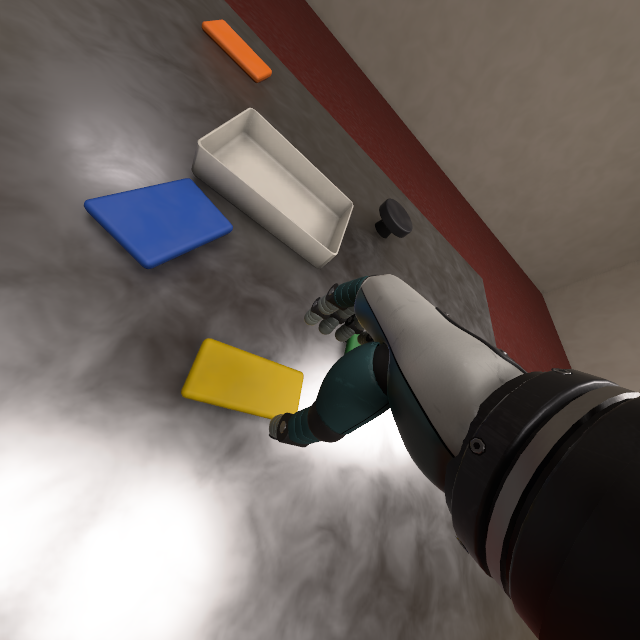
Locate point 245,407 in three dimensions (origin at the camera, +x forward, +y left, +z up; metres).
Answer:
(0.237, 0.073, -0.086)

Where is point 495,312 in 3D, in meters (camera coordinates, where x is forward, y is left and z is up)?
(3.521, -2.554, 0.109)

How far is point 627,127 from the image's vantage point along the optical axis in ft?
12.64

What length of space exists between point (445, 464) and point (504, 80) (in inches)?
237.80

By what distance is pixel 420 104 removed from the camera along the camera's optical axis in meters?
4.25

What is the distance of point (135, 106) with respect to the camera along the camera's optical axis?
30.5cm

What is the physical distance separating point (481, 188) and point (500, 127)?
3.360 ft

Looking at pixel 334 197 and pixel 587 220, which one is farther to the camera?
pixel 587 220

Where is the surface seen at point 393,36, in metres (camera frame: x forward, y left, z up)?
(3.731, -1.134, 4.372)

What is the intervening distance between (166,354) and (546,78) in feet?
20.34

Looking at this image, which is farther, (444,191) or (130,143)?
(444,191)

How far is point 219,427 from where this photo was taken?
23.0cm

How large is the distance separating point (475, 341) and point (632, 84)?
6.62 m

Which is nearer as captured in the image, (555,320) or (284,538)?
(284,538)

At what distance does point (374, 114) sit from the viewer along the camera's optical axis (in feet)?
11.82

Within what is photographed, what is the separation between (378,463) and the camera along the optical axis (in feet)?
1.06

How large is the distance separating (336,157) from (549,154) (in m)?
6.10

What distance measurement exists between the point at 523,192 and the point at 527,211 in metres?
0.47

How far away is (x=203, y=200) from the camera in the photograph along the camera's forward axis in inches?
11.66

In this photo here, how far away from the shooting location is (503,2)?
3.27 m

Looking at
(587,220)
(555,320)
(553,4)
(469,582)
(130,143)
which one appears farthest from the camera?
(555,320)

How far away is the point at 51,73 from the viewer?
25.9 centimetres

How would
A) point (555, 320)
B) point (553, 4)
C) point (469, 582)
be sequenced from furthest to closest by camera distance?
point (555, 320) → point (553, 4) → point (469, 582)
